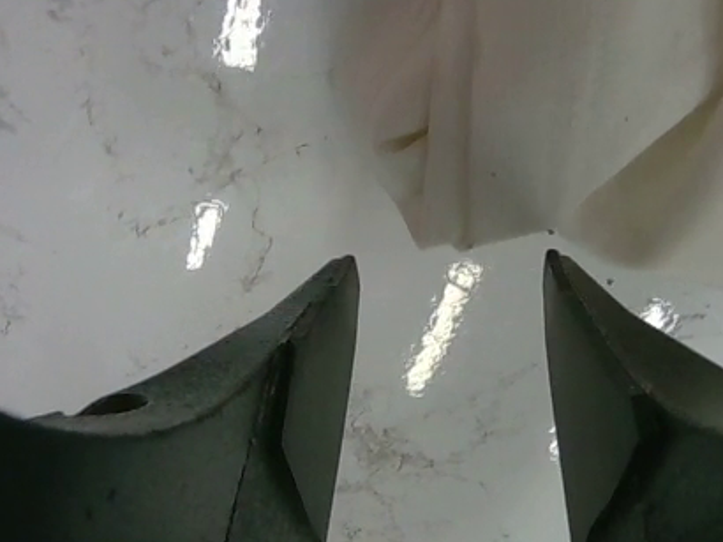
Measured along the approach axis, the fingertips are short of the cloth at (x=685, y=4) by 24 millimeters.
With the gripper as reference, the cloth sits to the right.
